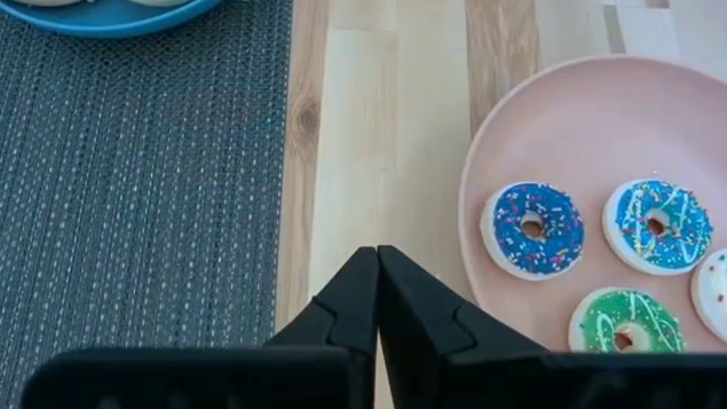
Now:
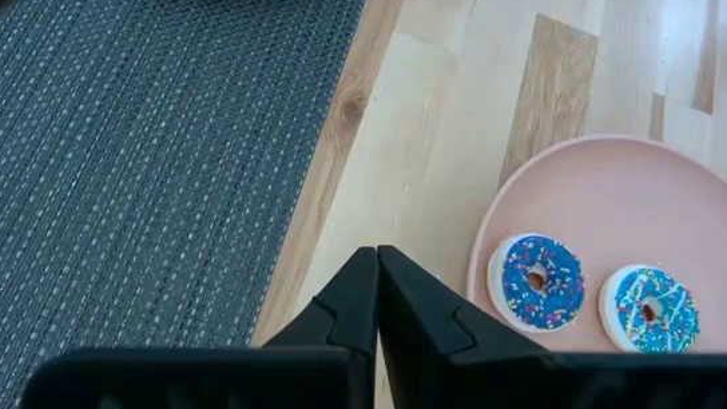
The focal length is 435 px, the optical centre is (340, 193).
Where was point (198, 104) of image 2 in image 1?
[162, 160]
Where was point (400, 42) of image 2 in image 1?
[336, 38]
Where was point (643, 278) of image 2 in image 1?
[639, 193]
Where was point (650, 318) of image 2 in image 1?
[659, 231]
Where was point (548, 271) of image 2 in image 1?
[541, 216]
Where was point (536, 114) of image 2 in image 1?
[489, 64]
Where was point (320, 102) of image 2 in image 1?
[275, 121]
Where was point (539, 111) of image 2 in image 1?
[491, 61]
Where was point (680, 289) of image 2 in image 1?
[681, 192]
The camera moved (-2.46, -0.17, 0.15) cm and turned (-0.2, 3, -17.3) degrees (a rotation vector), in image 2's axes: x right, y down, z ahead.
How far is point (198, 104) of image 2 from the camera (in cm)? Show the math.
Same point in image 1: (162, 160)
Lens distortion: small
Corrected for the turn = (162, 160) rotated by (0.2, -3, 17.3) degrees = (154, 102)
Disparity in x = 154 - 198 = -44 px
Pixels from centre = 154 - 340 = -186 px
Depth = (focal length * move right - pixels from centre * move ahead) / disparity = (435 * (-2.46) - (-186) * 0.15) / (-44) = (-1070.1 - (-27.9)) / (-44) = -1042.2 / (-44) = 23.7 cm
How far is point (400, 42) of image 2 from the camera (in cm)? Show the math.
Same point in image 1: (336, 38)
Lens distortion: small
Corrected for the turn = (336, 38) rotated by (0.2, -3, 17.3) degrees = (360, 39)
Disparity in x = 360 - 400 = -40 px
Pixels from centre = 360 - 340 = 20 px
Depth = (focal length * move right - pixels from centre * move ahead) / disparity = (435 * (-2.46) - 20 * 0.15) / (-40) = (-1070.1 - 3) / (-40) = -1073.1 / (-40) = 26.8 cm
